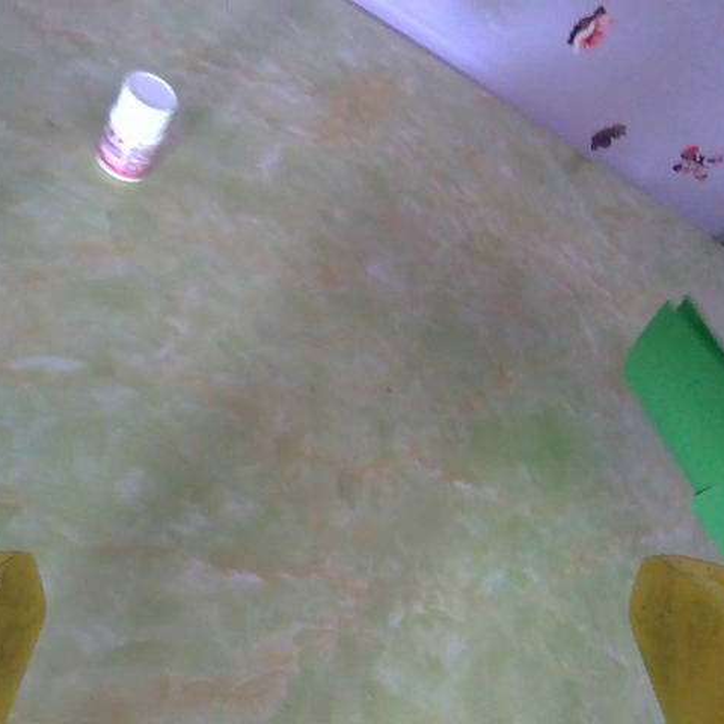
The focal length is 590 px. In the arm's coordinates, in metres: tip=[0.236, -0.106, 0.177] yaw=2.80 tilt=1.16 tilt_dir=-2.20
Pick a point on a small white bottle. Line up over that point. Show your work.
Small white bottle: at (136, 128)
Where the gripper would land: (90, 648)
Offset right in the image ≈ -0.038 m (measured parallel to the ground, though from here the point appears right of the landing spot)
Offset up in the image ≈ 0.224 m
Image right, in the arm's axes = (cos(yaw), sin(yaw)) = (cos(2.80), sin(2.80)) = (-0.942, 0.335)
Image up, in the arm's axes = (-sin(yaw), cos(yaw)) = (-0.335, -0.942)
Move = offset right × image right + offset up × image up = -0.038 × (-0.942, 0.335) + 0.224 × (-0.335, -0.942) = (-0.039, -0.224) m
Goal = tip + move = (0.236, -0.106) + (-0.039, -0.224) = (0.197, -0.330) m
Distance to move = √((-0.039)² + (-0.224)²) = 0.227 m
Already lined up (within 0.02 m)? 0.227 ≥ 0.02, so no
